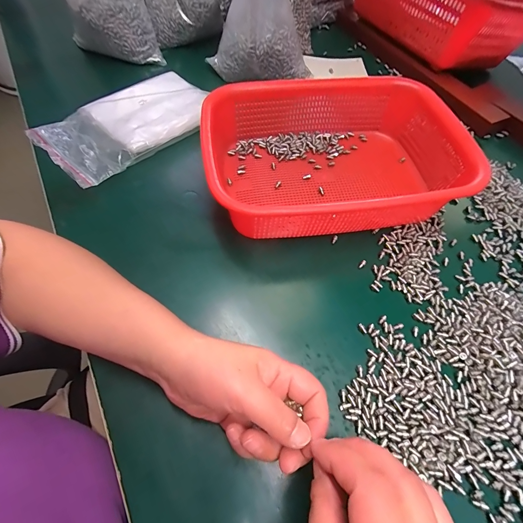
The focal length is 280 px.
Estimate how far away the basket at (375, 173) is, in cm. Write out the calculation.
Edge pixels: (203, 166), (484, 154)
Real span ~ 33.2 cm
Span in pixels = sqrt((484 - 203)**2 + (166 - 154)**2) = 281 px
Depth = focal length * real span / span in pixels = 280 * 33.2 / 281 = 33.1 cm
